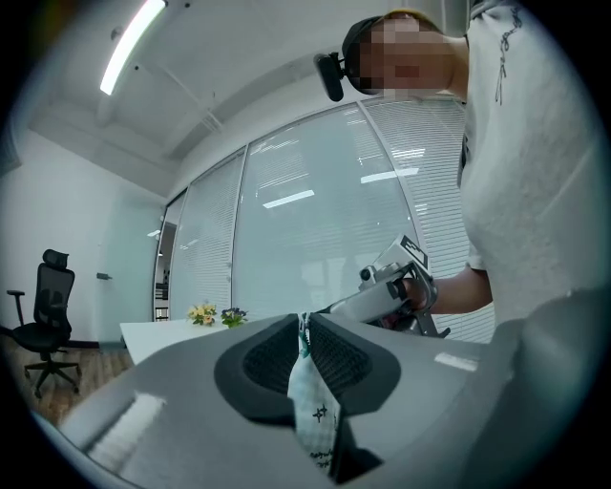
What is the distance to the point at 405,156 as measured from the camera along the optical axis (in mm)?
656

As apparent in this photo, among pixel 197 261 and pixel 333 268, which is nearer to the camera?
pixel 333 268

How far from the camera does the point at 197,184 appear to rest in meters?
1.527

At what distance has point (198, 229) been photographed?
121.4cm

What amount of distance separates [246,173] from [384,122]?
3.732ft

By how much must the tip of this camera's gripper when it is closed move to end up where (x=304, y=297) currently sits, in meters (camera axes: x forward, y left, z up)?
(0.584, 0.017, -0.223)

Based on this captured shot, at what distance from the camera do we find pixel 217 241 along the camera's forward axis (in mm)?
1044

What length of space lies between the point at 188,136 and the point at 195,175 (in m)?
1.204

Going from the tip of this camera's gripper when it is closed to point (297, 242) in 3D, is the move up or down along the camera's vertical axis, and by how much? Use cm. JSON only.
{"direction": "up", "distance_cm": 5.5}

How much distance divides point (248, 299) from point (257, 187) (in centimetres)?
78.8

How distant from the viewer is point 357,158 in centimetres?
76.5

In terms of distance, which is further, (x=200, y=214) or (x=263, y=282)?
(x=200, y=214)

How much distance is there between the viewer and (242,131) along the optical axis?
1.389 m

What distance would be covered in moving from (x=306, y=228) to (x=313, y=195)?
0.680ft

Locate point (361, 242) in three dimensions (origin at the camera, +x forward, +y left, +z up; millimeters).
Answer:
(656, -262, 1)

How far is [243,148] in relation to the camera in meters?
1.258

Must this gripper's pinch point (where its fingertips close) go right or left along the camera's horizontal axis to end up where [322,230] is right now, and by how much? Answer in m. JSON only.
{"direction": "right", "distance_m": 0.077}

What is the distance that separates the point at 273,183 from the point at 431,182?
0.969 metres

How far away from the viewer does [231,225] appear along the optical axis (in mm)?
1013

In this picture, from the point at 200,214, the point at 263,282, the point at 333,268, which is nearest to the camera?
the point at 333,268

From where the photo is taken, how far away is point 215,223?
3.672ft

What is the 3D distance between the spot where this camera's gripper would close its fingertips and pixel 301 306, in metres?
0.638

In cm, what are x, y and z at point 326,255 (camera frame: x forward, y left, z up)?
(70.4, -9.9, -6.5)

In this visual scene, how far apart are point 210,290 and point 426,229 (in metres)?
1.400

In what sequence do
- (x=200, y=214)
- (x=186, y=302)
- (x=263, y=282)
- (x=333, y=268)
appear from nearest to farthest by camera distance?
(x=333, y=268), (x=263, y=282), (x=186, y=302), (x=200, y=214)

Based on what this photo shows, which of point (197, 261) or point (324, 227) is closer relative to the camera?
point (324, 227)

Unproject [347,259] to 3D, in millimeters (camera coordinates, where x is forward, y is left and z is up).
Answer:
(660, -198, -80)
